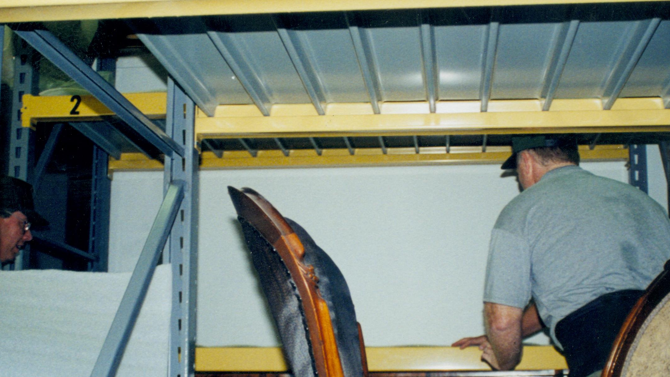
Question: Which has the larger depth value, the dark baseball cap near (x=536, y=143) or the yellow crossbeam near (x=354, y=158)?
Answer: the yellow crossbeam

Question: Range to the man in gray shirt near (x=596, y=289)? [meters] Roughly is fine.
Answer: approx. 2.0 m

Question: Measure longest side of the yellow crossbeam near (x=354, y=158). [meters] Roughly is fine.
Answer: approx. 2.4 m

